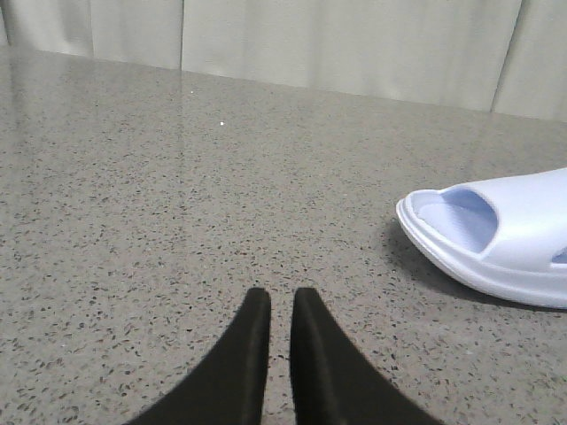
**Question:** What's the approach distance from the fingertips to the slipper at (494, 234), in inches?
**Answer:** 4.9 in along the approach axis.

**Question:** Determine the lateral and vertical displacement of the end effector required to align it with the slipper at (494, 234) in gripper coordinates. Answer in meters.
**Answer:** Move 0.120 m right and 0.035 m down.

